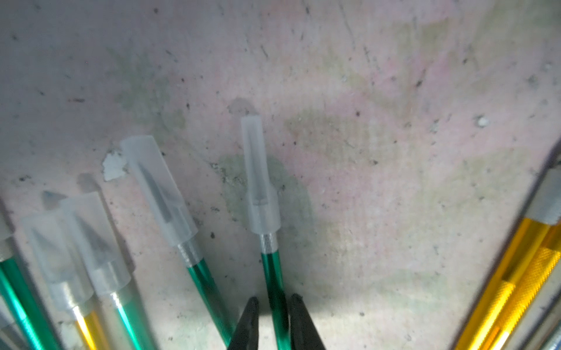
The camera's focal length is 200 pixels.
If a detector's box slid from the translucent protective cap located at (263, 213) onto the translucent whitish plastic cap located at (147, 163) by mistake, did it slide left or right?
Left.

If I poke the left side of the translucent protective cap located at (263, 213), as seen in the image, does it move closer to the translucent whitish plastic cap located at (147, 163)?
No.

